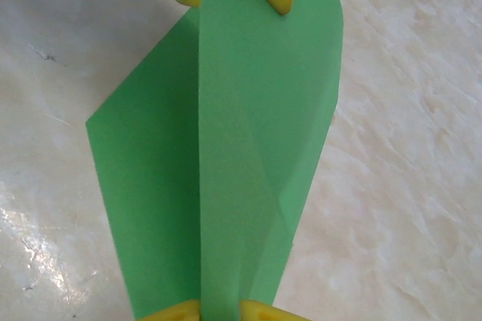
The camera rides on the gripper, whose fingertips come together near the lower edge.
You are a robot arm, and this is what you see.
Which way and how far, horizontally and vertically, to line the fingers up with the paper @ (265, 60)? 1.7 centimeters to the right; 6.5 centimeters up
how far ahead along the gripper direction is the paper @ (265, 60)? approximately 6.5 centimeters
